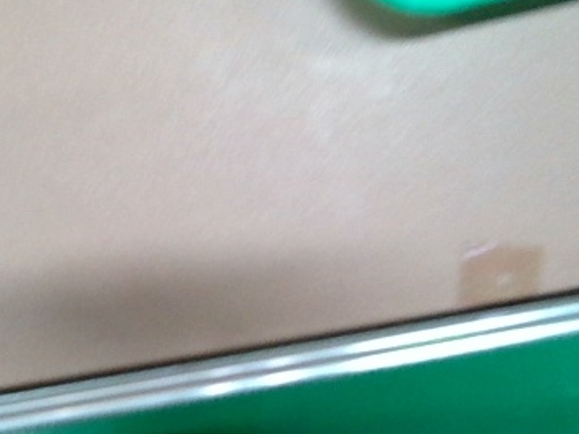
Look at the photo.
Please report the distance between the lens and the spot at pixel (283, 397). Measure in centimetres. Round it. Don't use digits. Sixteen centimetres
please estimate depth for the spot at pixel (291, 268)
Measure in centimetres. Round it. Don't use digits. Twenty-three centimetres
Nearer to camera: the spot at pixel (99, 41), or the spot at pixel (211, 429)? The spot at pixel (211, 429)
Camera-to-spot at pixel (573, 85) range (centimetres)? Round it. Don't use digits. Twenty-three centimetres
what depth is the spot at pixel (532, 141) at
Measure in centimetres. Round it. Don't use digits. Twenty-three centimetres
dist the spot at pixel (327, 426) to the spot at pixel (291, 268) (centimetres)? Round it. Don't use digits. Eight centimetres
